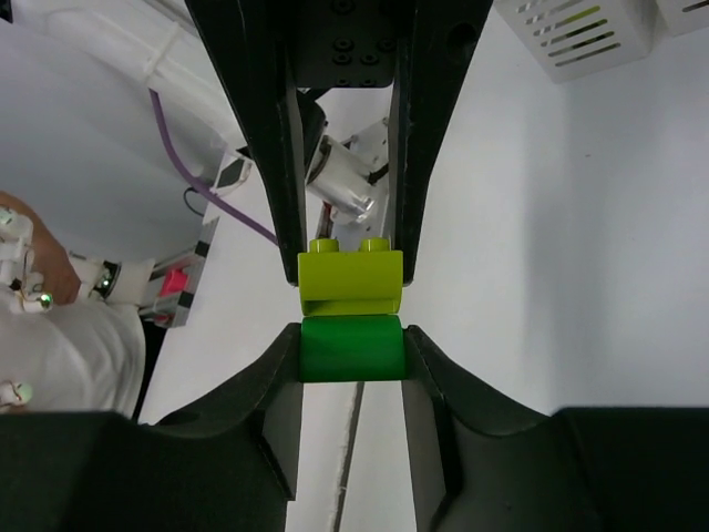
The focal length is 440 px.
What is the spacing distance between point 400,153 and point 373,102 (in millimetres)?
505

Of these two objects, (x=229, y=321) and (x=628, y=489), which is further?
(x=229, y=321)

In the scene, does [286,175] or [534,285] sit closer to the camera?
[286,175]

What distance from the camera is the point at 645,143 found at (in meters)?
0.303

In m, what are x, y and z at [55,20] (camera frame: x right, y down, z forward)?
(-0.232, -0.190, 0.326)

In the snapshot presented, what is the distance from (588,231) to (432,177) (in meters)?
0.186

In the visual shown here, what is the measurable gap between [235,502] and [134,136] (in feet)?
4.175

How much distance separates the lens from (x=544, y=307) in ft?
1.032

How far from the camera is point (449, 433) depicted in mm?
72

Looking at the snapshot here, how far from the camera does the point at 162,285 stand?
38.88 inches

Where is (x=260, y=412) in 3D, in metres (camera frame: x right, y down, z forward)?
(-0.018, 0.025, 0.077)

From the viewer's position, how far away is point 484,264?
36.8cm

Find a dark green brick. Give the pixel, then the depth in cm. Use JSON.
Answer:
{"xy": [352, 347], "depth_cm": 13.0}

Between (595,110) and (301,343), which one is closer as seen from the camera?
(301,343)

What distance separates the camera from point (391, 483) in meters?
0.357

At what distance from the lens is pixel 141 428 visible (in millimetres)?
40

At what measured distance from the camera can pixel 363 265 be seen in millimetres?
132

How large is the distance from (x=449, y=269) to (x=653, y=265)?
0.162 meters
